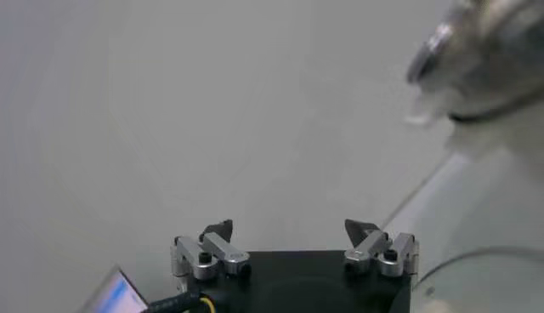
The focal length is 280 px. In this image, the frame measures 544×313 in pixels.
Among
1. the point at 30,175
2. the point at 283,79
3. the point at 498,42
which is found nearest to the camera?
the point at 498,42

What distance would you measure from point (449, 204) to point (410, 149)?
16.2 centimetres

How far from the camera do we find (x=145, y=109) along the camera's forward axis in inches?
27.60

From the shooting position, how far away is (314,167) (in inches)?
26.08

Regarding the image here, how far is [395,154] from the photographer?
62.5 centimetres

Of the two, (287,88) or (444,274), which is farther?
(287,88)

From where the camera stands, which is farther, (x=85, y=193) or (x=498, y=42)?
(x=85, y=193)

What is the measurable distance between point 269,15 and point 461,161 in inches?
19.91

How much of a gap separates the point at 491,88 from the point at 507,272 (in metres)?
0.22

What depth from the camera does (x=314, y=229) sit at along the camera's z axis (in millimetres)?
686

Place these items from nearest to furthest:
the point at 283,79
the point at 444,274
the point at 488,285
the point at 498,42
the point at 498,42
the point at 488,285
the point at 444,274
the point at 283,79

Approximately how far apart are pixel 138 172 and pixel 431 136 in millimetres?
720

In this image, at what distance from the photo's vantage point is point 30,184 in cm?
78.7

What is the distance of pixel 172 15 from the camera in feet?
2.13

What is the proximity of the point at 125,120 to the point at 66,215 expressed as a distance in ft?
1.14

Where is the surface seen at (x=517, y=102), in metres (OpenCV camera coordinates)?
(0.205, -0.048, 0.234)

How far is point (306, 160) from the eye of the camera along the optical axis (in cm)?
66.3

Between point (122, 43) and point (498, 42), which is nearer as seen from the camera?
point (498, 42)

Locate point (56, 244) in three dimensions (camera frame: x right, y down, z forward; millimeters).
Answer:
(-644, 252, 816)

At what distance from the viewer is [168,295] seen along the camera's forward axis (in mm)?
788

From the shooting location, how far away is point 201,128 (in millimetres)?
692

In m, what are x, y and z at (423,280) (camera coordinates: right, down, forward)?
(0.222, 0.180, 0.411)

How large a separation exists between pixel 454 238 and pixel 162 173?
65.2 cm
